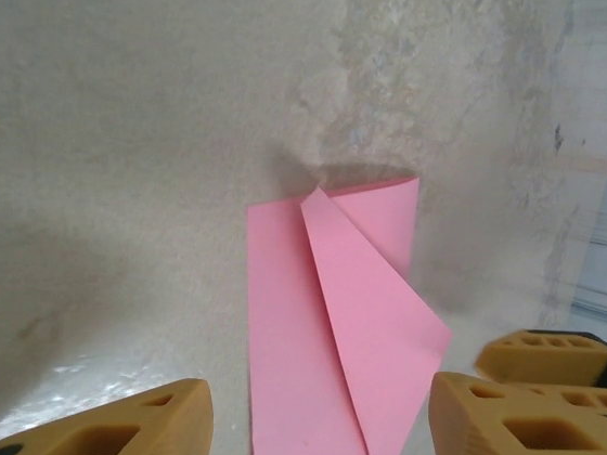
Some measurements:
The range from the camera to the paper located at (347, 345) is 0.175 m.
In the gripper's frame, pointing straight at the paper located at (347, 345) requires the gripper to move down.
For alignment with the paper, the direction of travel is right.
